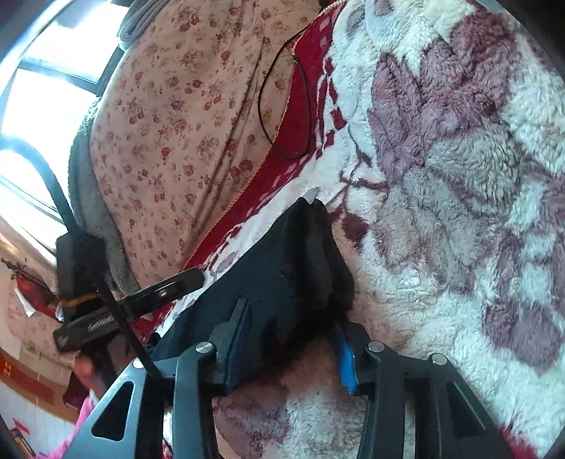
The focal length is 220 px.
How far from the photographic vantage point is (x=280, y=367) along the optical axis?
0.125 metres

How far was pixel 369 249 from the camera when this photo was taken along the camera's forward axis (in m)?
0.125

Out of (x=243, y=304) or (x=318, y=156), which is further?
(x=318, y=156)

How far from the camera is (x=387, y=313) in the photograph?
3.84 inches

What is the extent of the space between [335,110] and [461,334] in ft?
0.711

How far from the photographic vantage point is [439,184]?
0.268 ft

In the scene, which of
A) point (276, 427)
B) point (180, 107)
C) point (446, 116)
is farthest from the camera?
point (180, 107)

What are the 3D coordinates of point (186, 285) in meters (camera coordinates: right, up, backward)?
(-0.082, -0.029, -0.168)

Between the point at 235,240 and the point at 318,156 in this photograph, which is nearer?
the point at 318,156

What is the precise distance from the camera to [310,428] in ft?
0.284

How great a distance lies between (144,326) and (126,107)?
744 millimetres

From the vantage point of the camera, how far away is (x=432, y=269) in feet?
0.287

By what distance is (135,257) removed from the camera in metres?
0.579

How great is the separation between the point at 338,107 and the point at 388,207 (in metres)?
0.123

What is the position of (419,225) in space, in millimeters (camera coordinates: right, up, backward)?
(73, 13, -102)

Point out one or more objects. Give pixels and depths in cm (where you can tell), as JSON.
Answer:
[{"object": "pants", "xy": [303, 261]}, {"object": "thin black cable", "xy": [259, 105]}, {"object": "cream flowered cover", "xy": [184, 117], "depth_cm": 37.9}]

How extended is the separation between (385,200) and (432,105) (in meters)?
0.074

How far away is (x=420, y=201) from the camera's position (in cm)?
10.1
